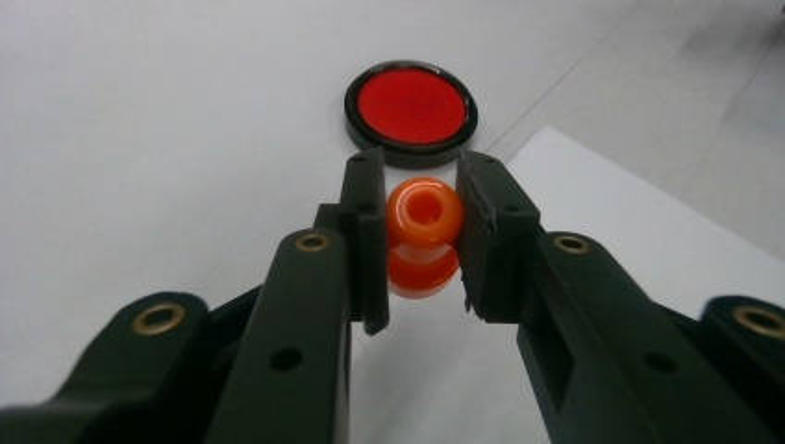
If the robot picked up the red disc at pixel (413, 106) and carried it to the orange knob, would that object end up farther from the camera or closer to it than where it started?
Closer

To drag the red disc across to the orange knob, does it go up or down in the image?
Down

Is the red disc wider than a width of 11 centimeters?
No

